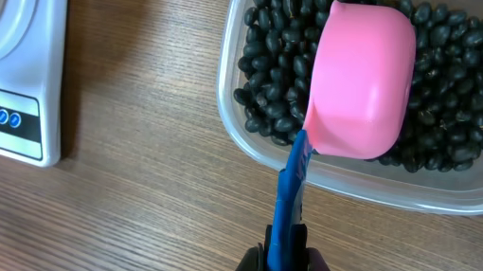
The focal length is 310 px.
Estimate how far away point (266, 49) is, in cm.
15.2
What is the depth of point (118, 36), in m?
0.25
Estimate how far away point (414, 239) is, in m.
0.22
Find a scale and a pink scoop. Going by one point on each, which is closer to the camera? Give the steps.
Scale: pixel (26, 4), depth ≈ 22.5 cm
Pink scoop: pixel (366, 50), depth ≈ 12.9 cm
Depths: 12.9 < 22.5
Closer: pink scoop
